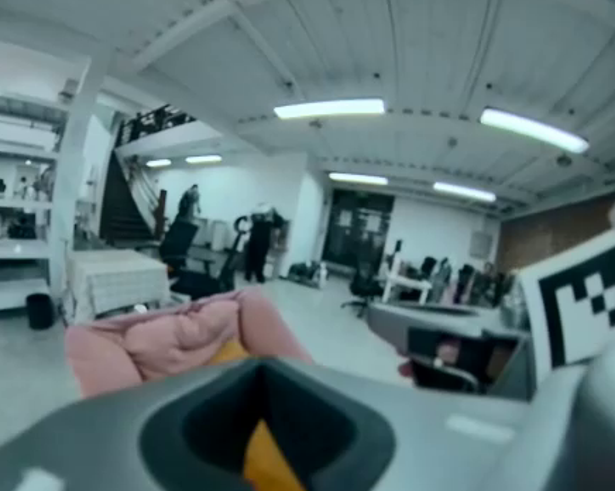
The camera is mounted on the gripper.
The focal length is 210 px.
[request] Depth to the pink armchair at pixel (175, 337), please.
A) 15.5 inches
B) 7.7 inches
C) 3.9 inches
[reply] A)
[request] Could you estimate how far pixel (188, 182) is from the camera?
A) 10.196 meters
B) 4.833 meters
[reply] B)
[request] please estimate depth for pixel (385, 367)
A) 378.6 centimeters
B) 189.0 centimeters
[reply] B)
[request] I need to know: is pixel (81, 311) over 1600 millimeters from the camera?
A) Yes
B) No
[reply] B)
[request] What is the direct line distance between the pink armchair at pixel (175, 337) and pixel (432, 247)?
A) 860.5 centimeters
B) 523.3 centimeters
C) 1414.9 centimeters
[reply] B)
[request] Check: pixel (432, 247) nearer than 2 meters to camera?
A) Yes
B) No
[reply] B)
